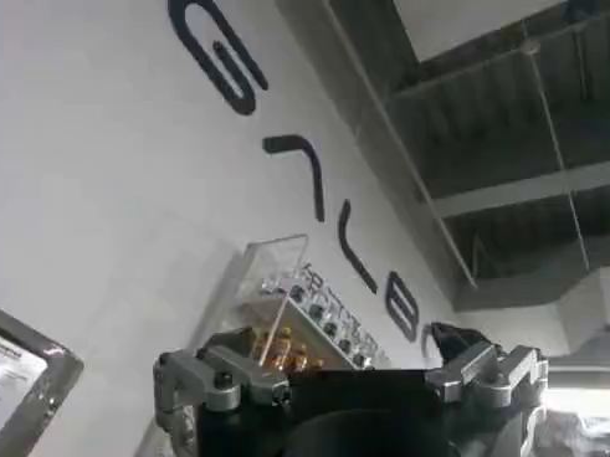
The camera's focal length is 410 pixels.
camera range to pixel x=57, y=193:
74.5 cm
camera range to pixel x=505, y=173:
173.2 cm
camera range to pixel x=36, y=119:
74.2 cm
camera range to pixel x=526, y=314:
189.7 cm
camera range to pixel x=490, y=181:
175.8 cm
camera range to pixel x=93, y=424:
70.7 cm
